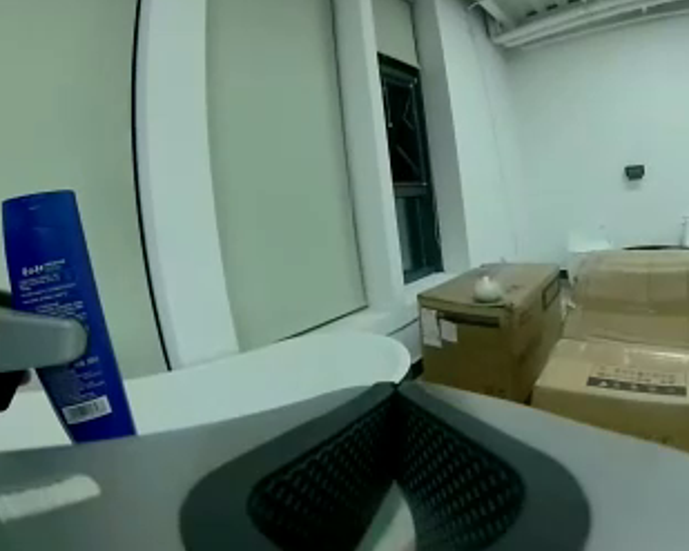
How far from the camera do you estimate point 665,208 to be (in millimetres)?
2045

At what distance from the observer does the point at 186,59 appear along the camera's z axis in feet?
3.134

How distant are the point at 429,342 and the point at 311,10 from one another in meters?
1.745

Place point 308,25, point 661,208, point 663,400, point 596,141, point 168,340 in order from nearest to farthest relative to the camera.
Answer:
point 663,400 < point 168,340 < point 308,25 < point 661,208 < point 596,141

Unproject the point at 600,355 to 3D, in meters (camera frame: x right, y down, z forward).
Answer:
(0.701, 0.251, 0.777)

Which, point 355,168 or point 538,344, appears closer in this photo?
point 538,344

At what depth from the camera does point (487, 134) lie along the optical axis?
2.328 metres

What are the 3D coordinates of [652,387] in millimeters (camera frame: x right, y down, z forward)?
(694, 292, 583)

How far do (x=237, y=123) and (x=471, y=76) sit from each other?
74.79 inches

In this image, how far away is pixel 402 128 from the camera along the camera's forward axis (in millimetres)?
2146

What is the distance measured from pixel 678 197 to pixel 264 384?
10.817 feet

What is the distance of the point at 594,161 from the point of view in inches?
94.88

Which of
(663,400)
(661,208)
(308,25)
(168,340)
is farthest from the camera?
(661,208)

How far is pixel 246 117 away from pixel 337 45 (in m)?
0.715

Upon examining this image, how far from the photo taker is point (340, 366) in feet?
3.967

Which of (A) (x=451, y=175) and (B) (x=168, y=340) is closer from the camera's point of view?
(B) (x=168, y=340)

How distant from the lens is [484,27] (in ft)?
7.822

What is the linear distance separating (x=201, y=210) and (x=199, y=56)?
0.530m

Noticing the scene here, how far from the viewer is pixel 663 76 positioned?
1750mm

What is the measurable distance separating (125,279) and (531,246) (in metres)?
3.162

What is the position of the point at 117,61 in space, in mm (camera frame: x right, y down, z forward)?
(-828, -702, 951)

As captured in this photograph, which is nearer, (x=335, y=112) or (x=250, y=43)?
(x=250, y=43)

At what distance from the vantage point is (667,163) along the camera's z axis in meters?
1.941
